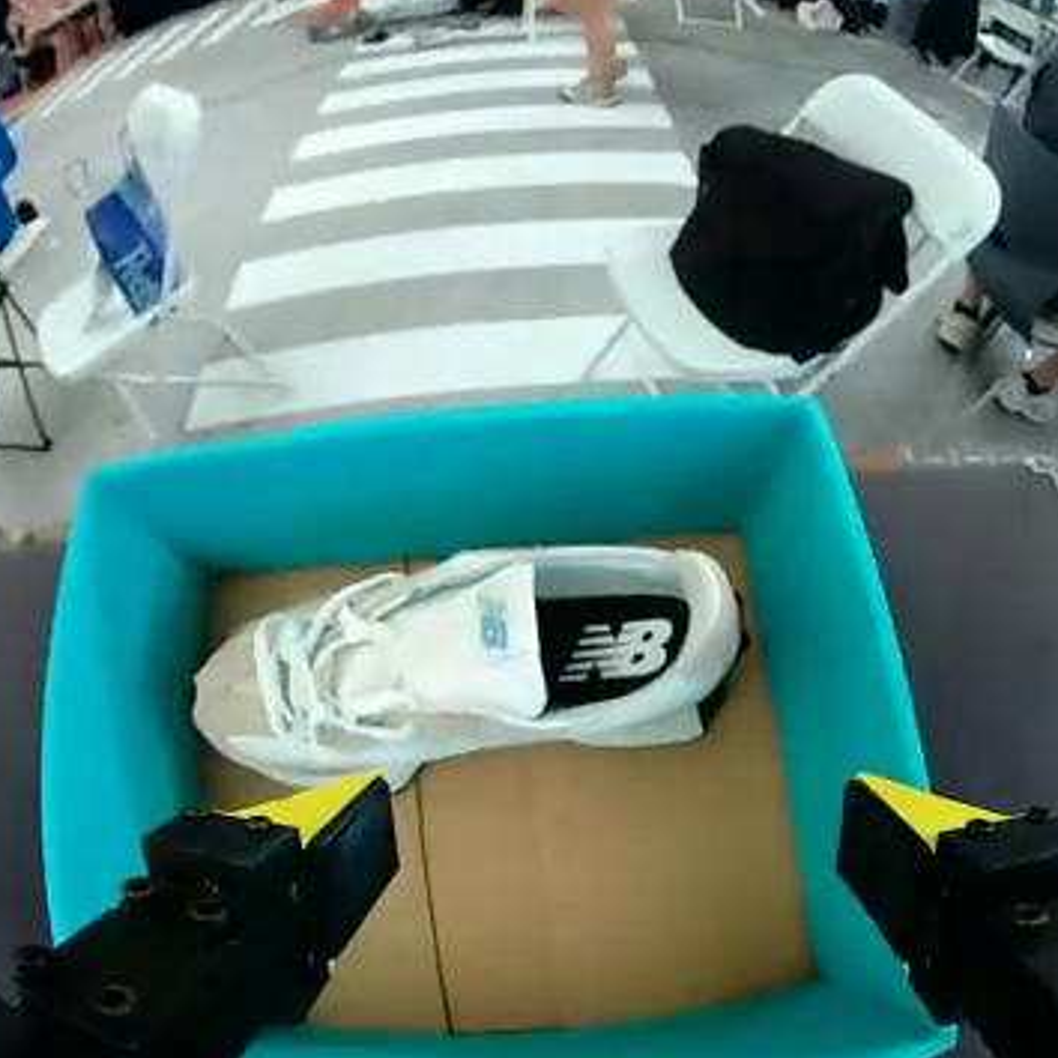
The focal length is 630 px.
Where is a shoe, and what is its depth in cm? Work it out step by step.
Location: (390, 673)
Edges: (450, 561), (480, 747)
Apparent size = √((480 − 450)² + (747 − 561)²) = 188 px
Actual size ≈ 7.9 cm
Distance from the camera = focal length × actual size / apparent size = 630 × 7.9 / 188 = 26.5 cm
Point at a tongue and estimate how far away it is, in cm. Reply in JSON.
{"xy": [464, 656], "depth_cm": 24.5}
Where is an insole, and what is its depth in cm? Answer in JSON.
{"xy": [602, 644], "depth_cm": 31.8}
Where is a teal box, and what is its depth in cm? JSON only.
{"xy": [384, 491], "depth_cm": 29.9}
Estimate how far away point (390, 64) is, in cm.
224.3
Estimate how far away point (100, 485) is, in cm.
23.6
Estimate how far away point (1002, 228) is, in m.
0.93
